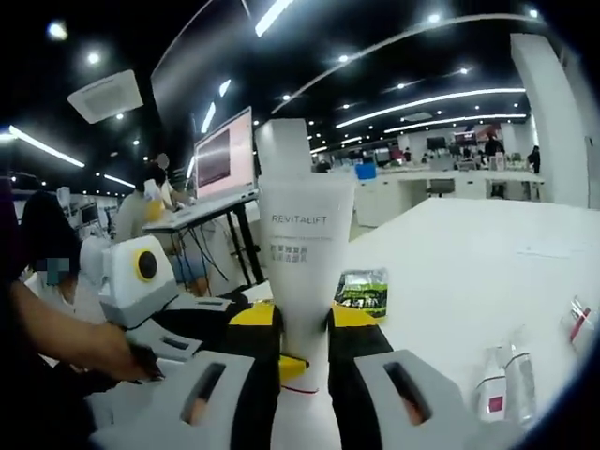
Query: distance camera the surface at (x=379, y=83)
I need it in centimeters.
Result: About 311.6 centimeters.
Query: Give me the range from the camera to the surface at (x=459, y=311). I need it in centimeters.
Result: It's roughly 19.0 centimeters from the lens.
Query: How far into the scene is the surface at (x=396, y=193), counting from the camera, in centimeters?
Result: I'd estimate 235.8 centimeters.
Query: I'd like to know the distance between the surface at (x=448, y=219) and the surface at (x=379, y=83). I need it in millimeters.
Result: Estimated: 3915 millimeters.
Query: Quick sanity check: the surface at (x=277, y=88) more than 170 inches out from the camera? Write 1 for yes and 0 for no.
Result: 0
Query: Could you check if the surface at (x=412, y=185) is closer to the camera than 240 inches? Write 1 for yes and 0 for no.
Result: 1
